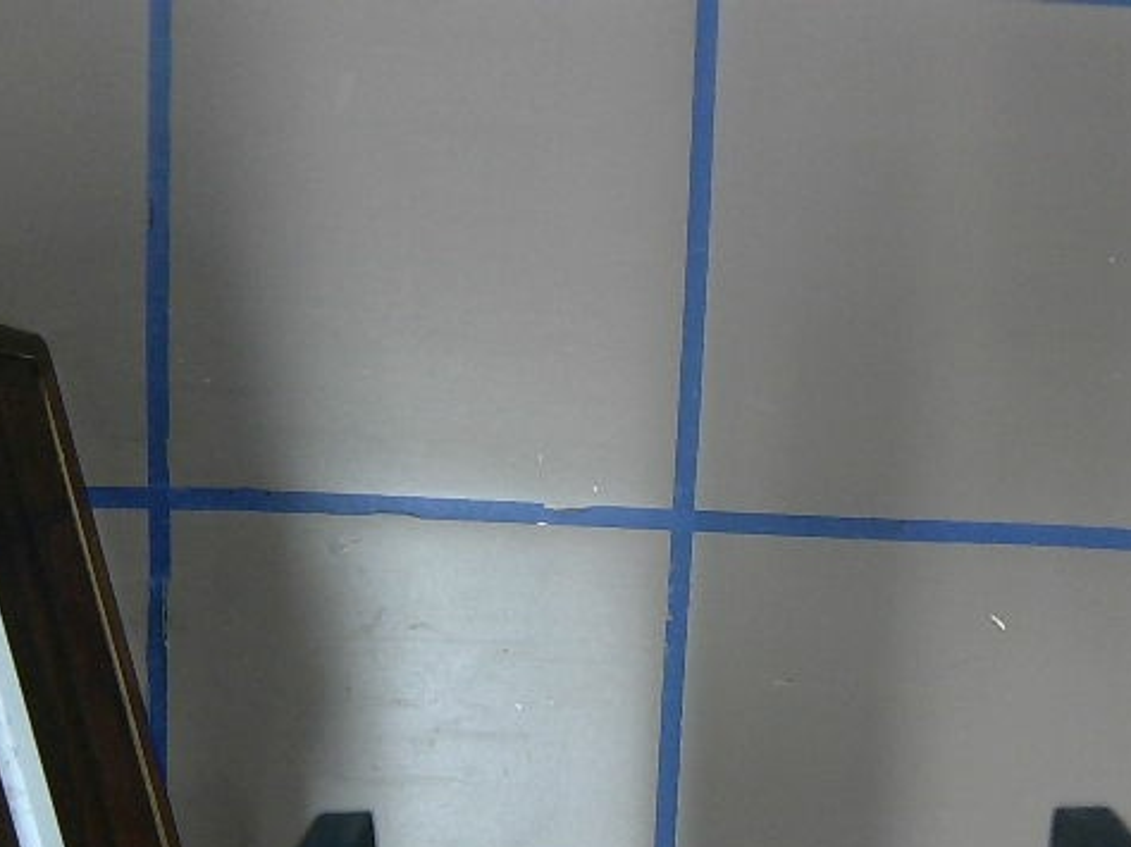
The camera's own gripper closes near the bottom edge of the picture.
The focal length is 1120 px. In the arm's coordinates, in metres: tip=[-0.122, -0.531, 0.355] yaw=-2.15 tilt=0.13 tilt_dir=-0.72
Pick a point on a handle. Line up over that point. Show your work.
Handle: at (27, 774)
Spot straight below the gripper: (660, 593)
Error right in the image ≈ -0.203 m
Error up in the image ≈ -0.037 m
Image right, in the arm's axes = (cos(yaw), sin(yaw)) = (cos(-2.15), sin(-2.15)) = (-0.547, -0.837)
Image up, in the arm's axes = (-sin(yaw), cos(yaw)) = (0.837, -0.547)
Move = error right · image right + error up · image up = -0.203 · (-0.547, -0.837) + (-0.037) · (0.837, -0.547) = (0.080, 0.190) m
Goal = tip + move = (-0.122, -0.531) + (0.080, 0.190) = (-0.042, -0.341) m
Length of the move = √(0.080² + 0.190²) = 0.206 m
Lined up already (within 0.02 m)? 0.206 ≥ 0.02, so no
